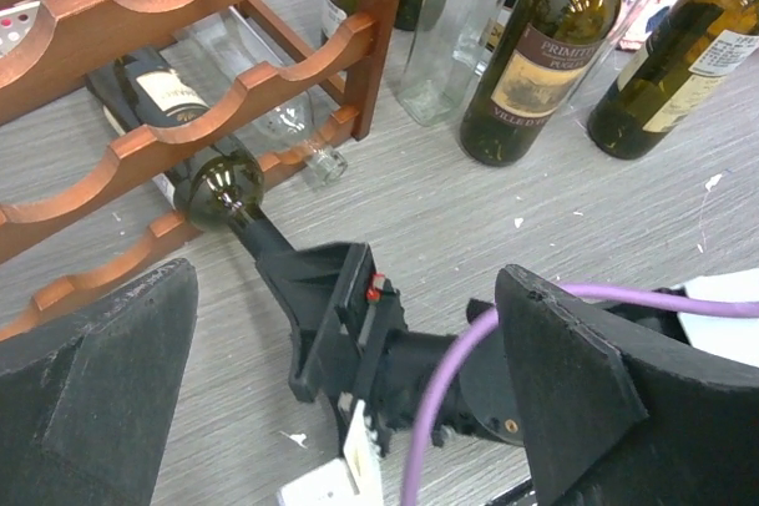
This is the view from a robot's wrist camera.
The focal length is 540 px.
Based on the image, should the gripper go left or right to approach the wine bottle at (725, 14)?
right
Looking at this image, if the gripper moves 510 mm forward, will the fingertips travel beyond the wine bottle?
yes
